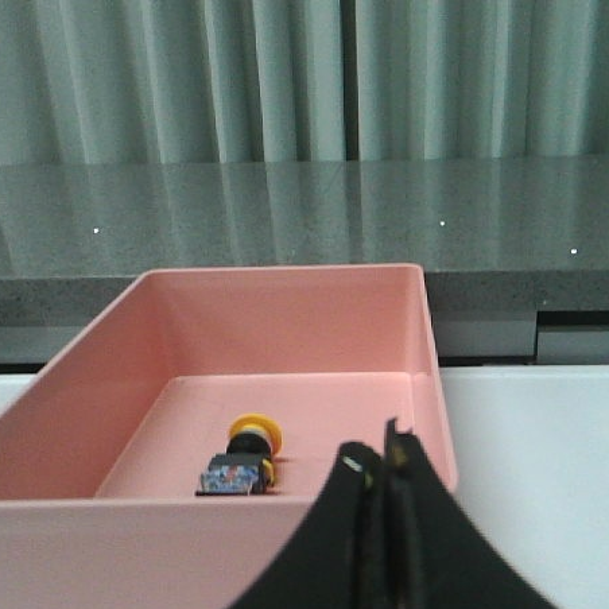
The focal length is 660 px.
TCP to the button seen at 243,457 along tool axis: 10.5 inches
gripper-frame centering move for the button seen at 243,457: Left: 3.4 inches; down: 6.7 inches
